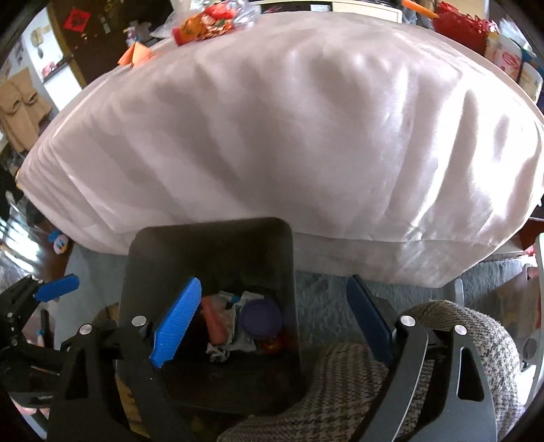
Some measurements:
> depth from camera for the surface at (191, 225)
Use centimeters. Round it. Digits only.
23
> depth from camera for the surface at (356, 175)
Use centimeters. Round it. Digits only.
14
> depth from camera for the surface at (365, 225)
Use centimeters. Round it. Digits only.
18
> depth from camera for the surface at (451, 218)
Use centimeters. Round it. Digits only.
14
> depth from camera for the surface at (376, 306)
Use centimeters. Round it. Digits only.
8
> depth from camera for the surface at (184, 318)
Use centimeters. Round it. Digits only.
9
